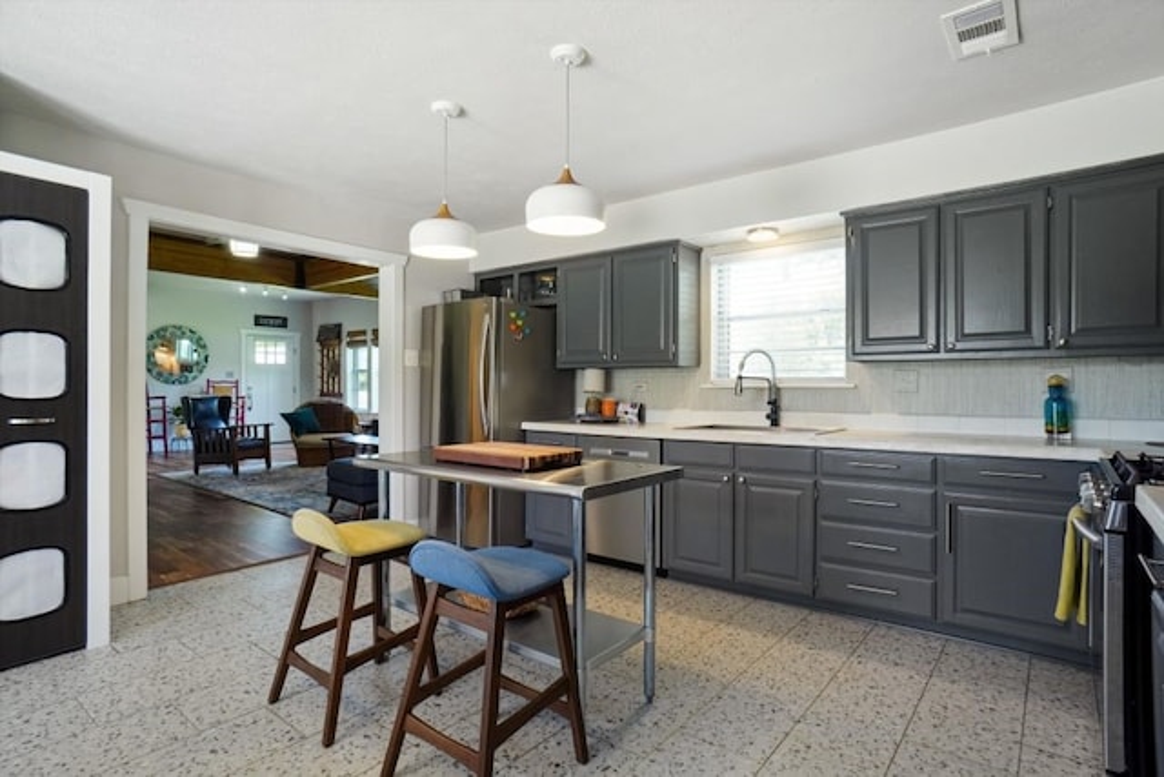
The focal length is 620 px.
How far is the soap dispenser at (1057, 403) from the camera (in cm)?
290.2
